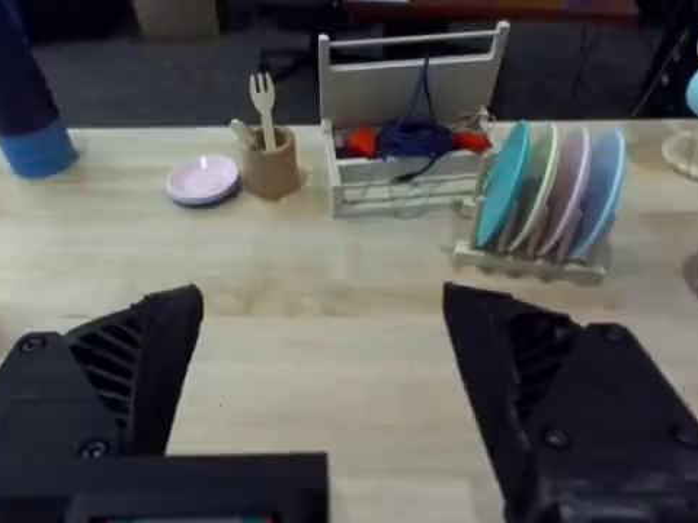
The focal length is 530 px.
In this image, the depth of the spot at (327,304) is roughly 46 cm.
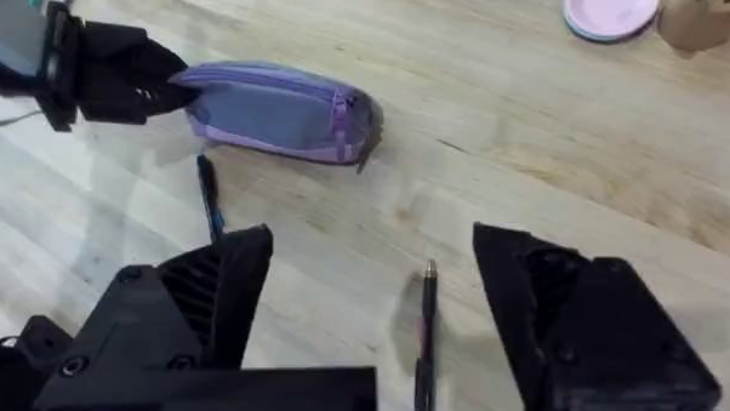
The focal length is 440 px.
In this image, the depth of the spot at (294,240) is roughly 47 cm.
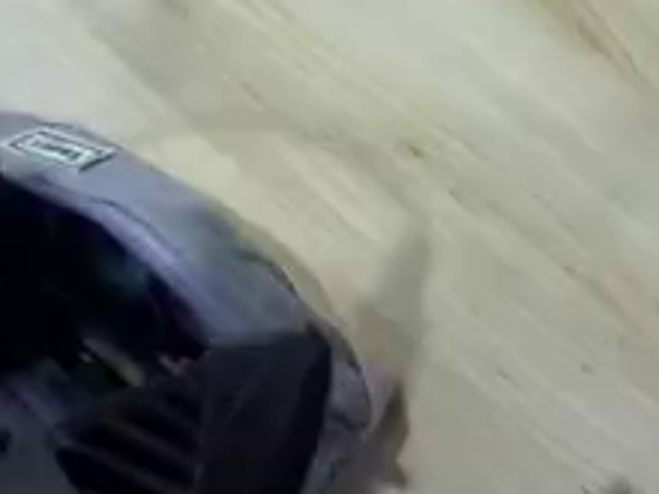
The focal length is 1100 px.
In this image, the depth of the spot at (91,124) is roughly 53 cm.
